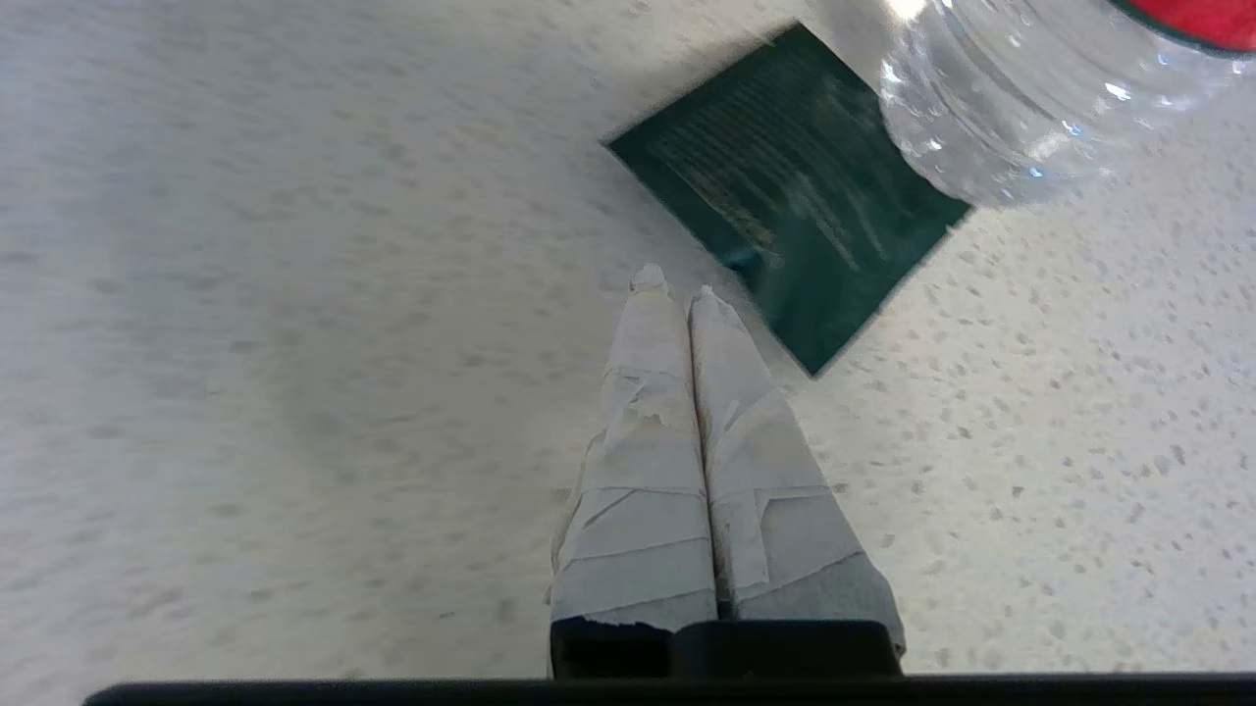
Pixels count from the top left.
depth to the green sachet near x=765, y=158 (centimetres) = 16.2
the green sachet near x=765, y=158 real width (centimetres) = 7.3
